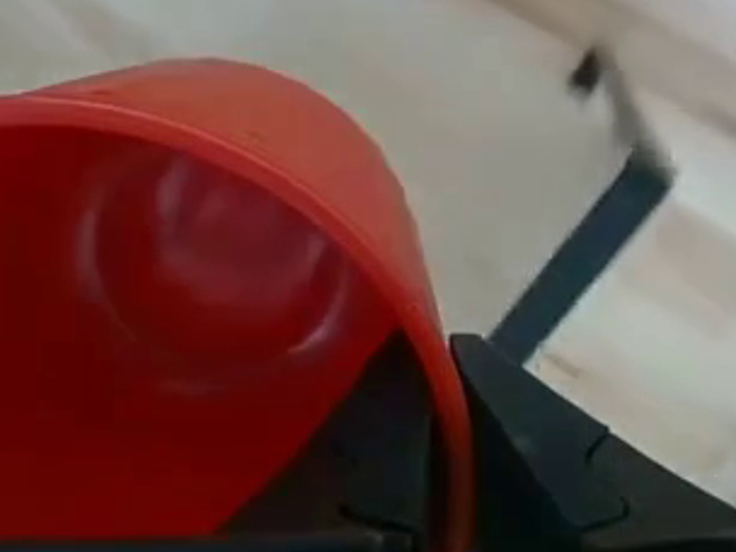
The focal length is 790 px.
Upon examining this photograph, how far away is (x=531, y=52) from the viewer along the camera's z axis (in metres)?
0.330

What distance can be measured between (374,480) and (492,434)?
0.063 feet

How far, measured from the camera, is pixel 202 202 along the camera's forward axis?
0.510ft

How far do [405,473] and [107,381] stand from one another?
10.0 cm

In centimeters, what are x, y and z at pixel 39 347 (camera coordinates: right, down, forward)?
(-5.9, 1.3, 14.3)

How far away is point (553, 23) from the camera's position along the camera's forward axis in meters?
0.323

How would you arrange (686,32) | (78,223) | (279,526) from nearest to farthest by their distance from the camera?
(279,526), (78,223), (686,32)

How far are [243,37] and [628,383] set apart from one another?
0.245 meters

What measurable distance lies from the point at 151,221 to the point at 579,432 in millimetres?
104

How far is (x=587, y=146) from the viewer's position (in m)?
0.340

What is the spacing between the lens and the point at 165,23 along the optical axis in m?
0.363

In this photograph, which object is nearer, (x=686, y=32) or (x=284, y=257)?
(x=284, y=257)

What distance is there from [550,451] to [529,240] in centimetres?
29.8

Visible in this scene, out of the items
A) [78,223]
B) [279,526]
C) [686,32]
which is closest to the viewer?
[279,526]

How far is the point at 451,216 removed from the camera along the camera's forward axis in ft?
1.205

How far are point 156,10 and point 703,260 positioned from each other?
0.275m

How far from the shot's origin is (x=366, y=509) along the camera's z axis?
61 mm

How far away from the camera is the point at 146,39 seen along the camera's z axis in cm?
36.9

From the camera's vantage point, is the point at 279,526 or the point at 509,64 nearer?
the point at 279,526

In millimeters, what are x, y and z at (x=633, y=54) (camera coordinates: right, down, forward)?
(111, -92, 320)

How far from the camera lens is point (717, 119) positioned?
32.3 centimetres

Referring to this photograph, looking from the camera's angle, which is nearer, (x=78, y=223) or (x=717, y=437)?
(x=78, y=223)

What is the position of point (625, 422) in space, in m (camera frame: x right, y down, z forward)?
(0.127, 0.072, 0.387)
